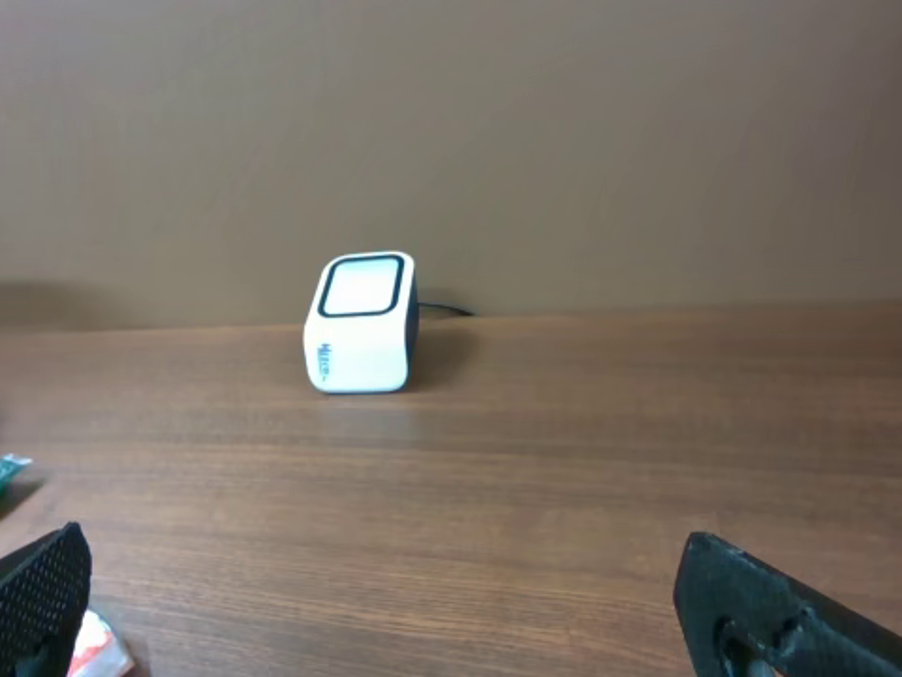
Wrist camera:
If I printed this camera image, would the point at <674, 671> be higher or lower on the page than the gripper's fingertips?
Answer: lower
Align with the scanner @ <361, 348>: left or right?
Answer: left
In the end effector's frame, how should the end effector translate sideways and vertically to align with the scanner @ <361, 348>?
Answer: left: 2.1 cm and down: 15.1 cm
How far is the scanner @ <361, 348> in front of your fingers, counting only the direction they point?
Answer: about 38.9 cm
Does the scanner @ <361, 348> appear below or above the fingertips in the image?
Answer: above
